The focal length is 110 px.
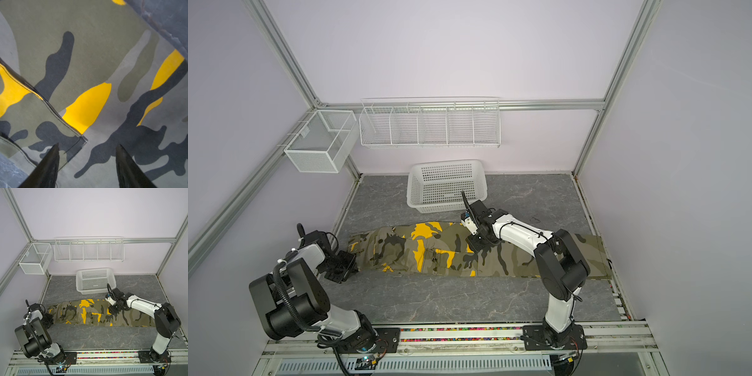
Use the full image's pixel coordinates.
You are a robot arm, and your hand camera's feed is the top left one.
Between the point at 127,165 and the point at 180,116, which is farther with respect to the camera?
the point at 180,116

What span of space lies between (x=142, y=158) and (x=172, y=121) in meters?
0.061

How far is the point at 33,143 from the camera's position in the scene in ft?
0.481

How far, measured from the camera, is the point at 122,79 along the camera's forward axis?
0.423ft

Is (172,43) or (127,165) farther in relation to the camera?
(172,43)

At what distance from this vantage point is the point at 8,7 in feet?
0.367

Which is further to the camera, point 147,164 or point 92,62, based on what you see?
point 147,164

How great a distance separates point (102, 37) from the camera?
11.9 cm

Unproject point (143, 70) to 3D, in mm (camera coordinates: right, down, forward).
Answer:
(57, -26, 127)

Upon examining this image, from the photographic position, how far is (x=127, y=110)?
0.450 feet

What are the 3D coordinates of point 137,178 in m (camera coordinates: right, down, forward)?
(0.023, 0.043, 0.060)

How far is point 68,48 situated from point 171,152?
0.178 meters

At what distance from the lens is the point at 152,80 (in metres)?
0.130

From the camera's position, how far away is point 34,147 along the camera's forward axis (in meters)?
0.148

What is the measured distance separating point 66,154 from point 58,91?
0.279 feet

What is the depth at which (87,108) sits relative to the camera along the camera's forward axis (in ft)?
0.445

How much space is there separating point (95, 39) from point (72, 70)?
0.042 metres
